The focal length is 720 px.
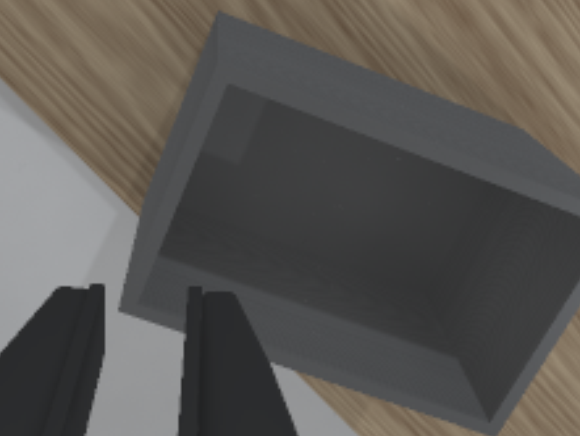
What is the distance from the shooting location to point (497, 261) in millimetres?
220

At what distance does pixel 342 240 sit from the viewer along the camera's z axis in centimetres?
24.4

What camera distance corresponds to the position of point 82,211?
0.777ft

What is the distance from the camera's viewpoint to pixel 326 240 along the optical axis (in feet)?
0.798

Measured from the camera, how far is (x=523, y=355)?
19.6cm

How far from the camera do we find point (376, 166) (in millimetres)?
233

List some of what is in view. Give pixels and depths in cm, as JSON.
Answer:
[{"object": "bin", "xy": [368, 229], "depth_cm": 24.3}]
